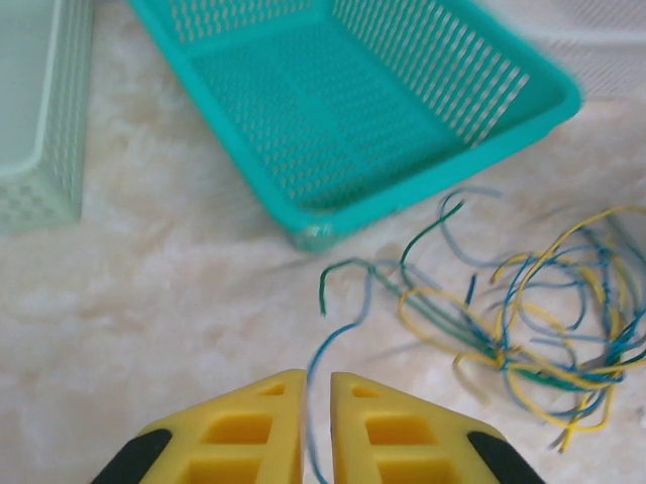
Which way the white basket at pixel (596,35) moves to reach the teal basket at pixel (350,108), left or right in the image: left.
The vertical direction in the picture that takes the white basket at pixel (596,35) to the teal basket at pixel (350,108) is down.
